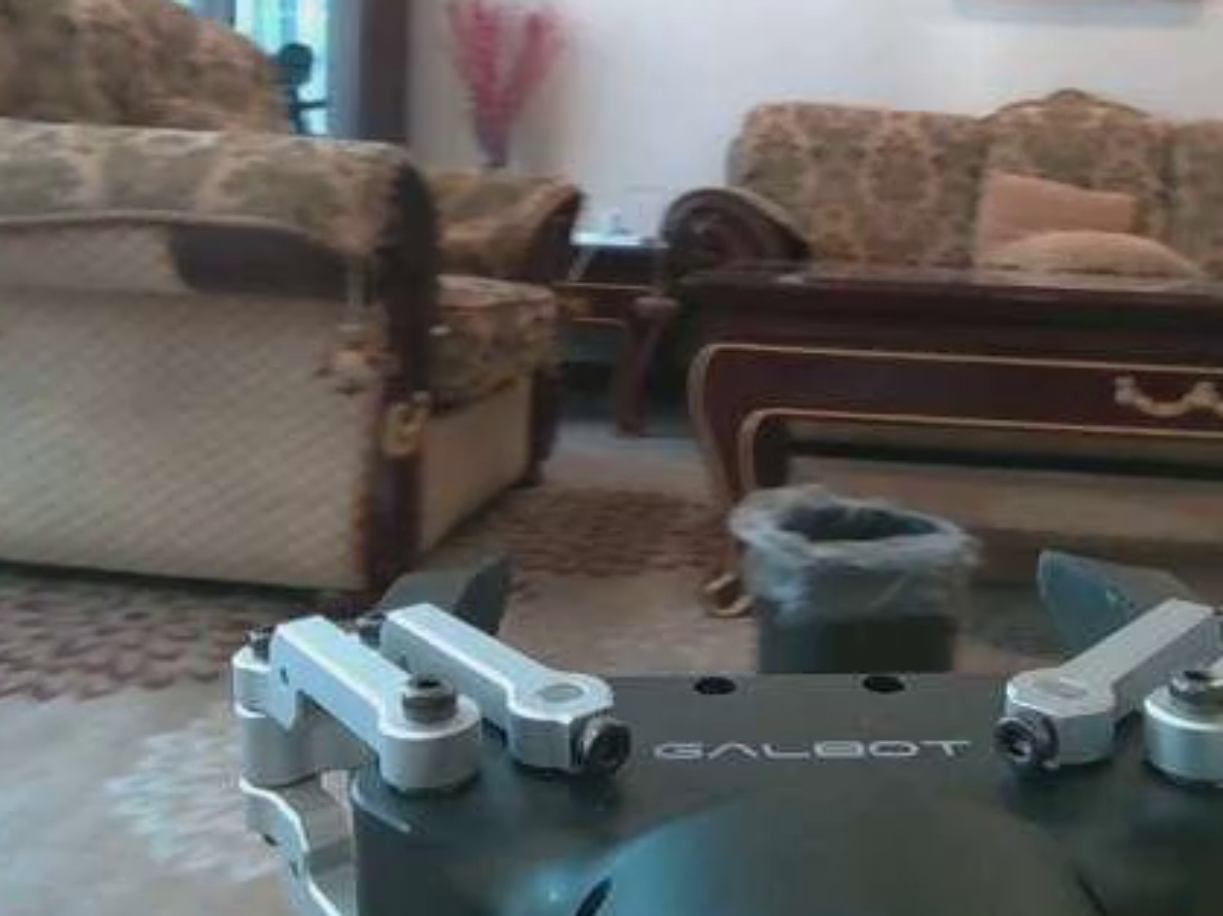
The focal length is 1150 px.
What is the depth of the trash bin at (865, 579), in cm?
117.0
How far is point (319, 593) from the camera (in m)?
1.659
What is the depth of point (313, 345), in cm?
160.3
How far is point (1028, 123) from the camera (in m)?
3.466
